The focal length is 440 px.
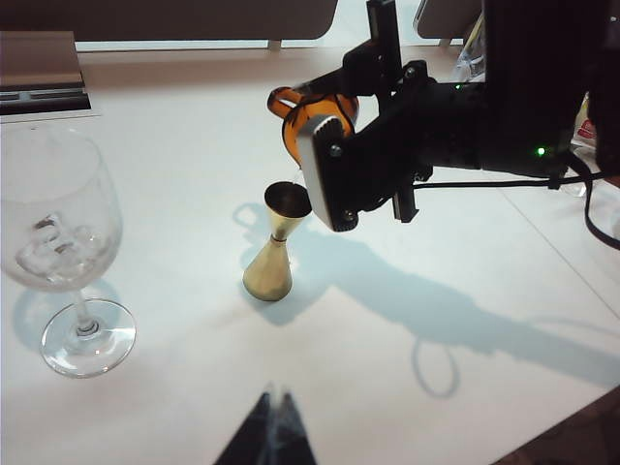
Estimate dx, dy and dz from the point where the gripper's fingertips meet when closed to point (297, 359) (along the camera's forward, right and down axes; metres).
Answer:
(0.320, -0.010, 0.081)

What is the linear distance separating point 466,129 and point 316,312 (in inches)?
9.75

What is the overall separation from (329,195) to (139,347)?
0.789ft

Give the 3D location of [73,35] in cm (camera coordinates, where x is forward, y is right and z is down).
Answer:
(59.2, -32.9, -26.7)

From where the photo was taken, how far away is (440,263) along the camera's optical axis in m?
0.54

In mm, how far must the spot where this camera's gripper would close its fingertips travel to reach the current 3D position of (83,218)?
206

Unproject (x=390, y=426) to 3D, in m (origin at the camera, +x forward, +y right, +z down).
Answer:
(0.394, 0.065, 0.172)

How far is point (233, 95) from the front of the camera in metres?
0.67

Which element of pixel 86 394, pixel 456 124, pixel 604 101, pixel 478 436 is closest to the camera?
pixel 604 101

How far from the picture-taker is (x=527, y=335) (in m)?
0.50

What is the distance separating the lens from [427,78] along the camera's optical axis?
0.30m

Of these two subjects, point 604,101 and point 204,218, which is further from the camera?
point 204,218

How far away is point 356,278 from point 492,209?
0.859ft

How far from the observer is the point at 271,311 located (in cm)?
44.2

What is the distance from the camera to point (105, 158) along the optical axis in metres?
0.53

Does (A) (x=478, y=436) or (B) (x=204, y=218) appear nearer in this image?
(A) (x=478, y=436)

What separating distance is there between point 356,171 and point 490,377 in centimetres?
29.9

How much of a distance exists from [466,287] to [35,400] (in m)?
0.44

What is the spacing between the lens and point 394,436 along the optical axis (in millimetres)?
389

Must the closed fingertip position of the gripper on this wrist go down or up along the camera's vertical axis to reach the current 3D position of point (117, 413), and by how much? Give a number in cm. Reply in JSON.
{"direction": "down", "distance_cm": 10.5}

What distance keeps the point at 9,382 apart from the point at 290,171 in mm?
373

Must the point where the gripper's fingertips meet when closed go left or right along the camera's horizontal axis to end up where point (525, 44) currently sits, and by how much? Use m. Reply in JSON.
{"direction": "right", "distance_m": 0.117}

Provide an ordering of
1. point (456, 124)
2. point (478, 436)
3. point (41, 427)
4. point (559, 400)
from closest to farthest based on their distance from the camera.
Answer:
point (456, 124) < point (41, 427) < point (478, 436) < point (559, 400)

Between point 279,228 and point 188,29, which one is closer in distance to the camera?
point 279,228

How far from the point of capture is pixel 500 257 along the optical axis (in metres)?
0.57

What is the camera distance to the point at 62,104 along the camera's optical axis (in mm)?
569

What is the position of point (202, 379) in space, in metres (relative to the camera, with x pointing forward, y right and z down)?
(0.383, -0.100, 0.126)
